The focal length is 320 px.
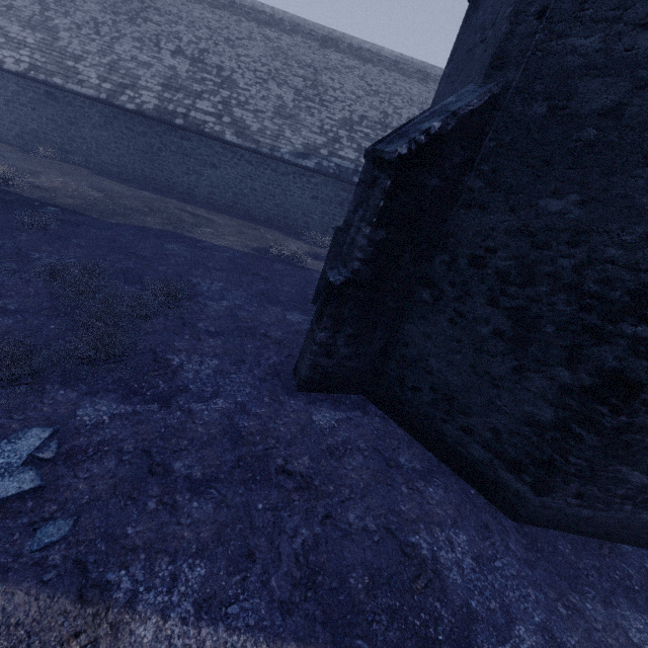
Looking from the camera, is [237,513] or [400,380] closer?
[237,513]

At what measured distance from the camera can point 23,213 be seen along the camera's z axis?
8297 mm

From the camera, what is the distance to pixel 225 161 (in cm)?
1445

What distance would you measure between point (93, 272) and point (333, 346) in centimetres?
532

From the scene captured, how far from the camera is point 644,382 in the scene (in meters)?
3.58

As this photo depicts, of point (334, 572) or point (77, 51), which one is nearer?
point (334, 572)

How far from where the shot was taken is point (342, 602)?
11.0ft

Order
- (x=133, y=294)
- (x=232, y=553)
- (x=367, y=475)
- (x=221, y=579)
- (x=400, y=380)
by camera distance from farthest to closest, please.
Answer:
(x=133, y=294) → (x=400, y=380) → (x=367, y=475) → (x=232, y=553) → (x=221, y=579)

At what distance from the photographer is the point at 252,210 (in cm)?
1537

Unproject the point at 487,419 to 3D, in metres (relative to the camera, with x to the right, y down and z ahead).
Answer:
(2.42, 1.42, 4.80)

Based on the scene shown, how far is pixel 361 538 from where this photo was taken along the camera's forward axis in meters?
3.98

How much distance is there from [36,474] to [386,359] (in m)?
4.91

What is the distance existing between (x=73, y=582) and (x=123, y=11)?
71.9 ft

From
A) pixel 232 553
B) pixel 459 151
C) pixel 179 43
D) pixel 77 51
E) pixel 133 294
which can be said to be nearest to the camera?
pixel 232 553

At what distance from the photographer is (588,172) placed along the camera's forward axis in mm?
3576

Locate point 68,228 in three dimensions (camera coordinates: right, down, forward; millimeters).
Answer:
(-7040, -2635, 8922)

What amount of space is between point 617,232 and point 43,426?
6974 millimetres

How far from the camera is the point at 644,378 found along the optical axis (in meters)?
3.57

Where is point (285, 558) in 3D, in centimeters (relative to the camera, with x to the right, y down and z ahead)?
(-43, 257, 355)

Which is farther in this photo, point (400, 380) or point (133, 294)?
point (133, 294)

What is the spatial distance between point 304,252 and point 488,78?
9.50 meters

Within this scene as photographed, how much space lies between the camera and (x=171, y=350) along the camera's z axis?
5.88m

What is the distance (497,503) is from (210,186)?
51.5 ft
